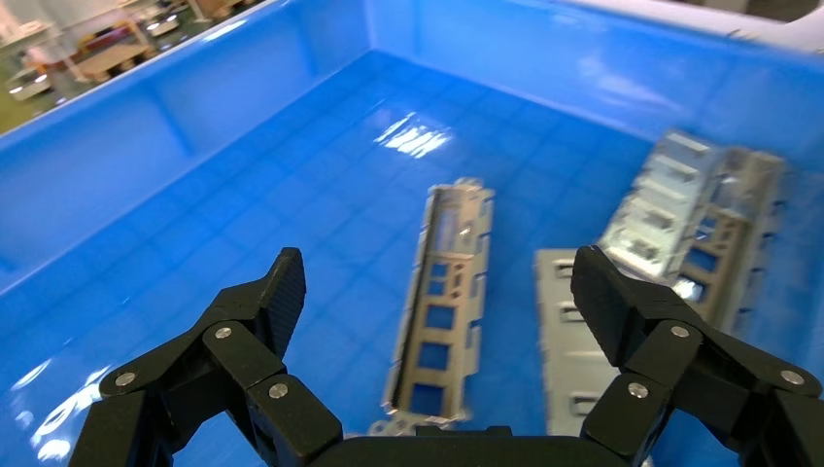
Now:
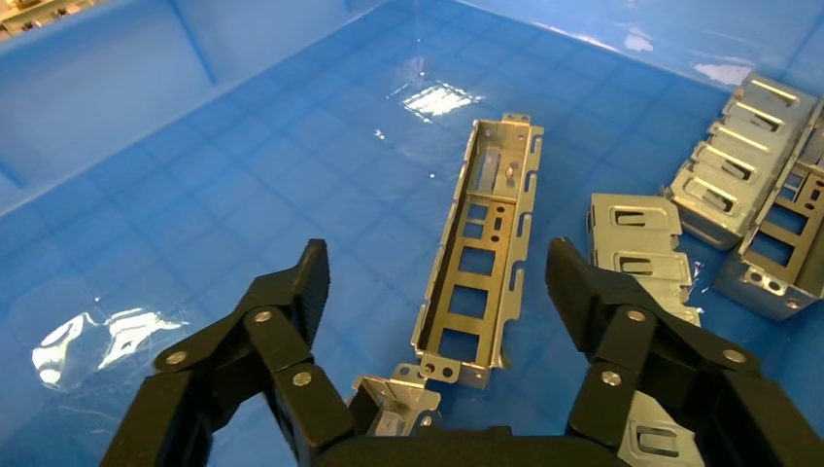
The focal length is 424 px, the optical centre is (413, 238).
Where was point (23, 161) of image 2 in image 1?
[13, 247]
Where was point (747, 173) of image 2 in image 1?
[667, 222]
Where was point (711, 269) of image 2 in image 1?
hidden
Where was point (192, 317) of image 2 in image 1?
hidden
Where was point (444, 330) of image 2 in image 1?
[414, 385]
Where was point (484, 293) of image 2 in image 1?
[447, 347]
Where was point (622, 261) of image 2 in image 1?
[565, 311]
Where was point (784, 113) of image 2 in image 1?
[697, 164]
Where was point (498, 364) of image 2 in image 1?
[462, 415]
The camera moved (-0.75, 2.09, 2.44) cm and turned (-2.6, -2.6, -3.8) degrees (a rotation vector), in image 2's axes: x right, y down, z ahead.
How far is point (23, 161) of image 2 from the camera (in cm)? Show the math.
Same point in image 1: (13, 247)
Lens distortion: small
With the camera's turn undone = (13, 247) rotated by (2.6, 2.6, 3.8) degrees = (48, 203)
Parallax in y = 203 - 161 = 42 px
Pixels from centre = 203 - 238 = -35 px
Depth = (focal length * move down - pixels from centre * move ahead) / parallax = (424 * 2.09 - (-35) * 2.44) / 42 = (886.16 - (-85.4)) / 42 = 971.56 / 42 = 23.1 cm
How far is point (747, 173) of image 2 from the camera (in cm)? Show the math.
Same point in image 1: (667, 222)
Lens distortion: small
With the camera's turn undone = (667, 222) rotated by (2.6, 2.6, 3.8) degrees = (696, 220)
Parallax in x = 696 - 747 = -51 px
Pixels from centre = 696 - 413 = 283 px
Depth = (focal length * move right - pixels from centre * move ahead) / parallax = (424 * (-0.75) - 283 * 2.44) / (-51) = (-318 - 690.52) / (-51) = -1008.52 / (-51) = 19.8 cm
